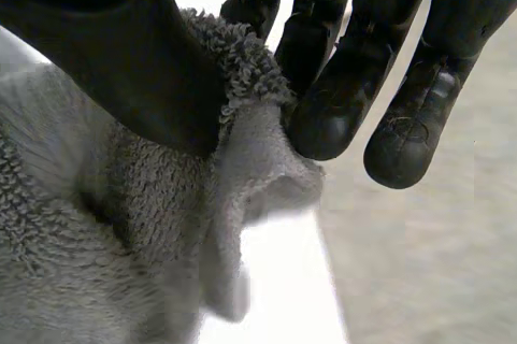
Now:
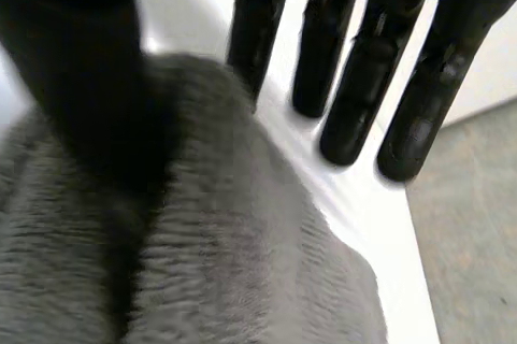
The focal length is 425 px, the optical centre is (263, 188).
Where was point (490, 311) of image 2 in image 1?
[361, 201]
